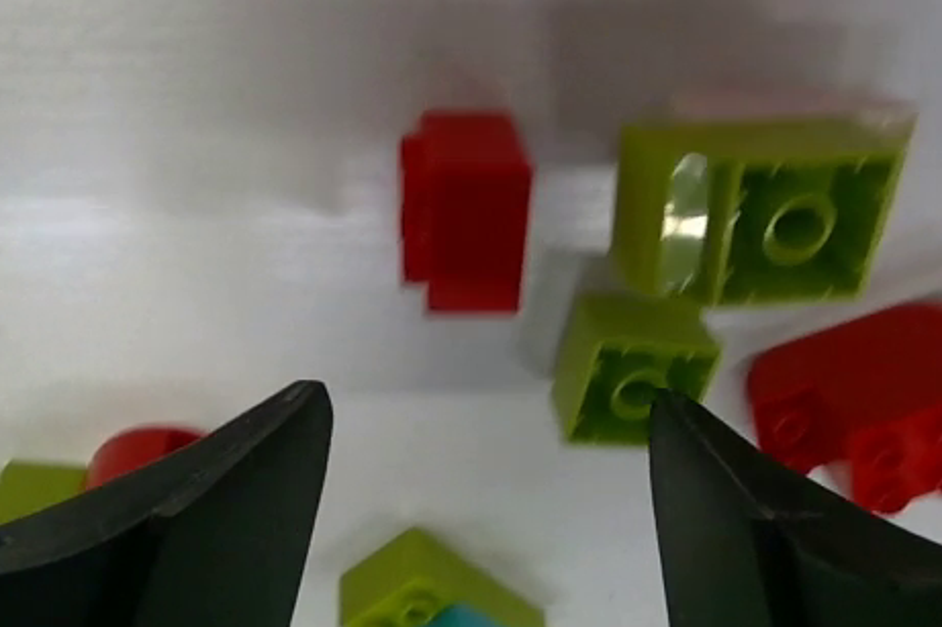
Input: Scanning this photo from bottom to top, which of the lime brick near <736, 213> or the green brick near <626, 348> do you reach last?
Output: the lime brick
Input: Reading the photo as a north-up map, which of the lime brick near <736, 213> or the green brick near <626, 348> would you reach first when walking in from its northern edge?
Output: the lime brick
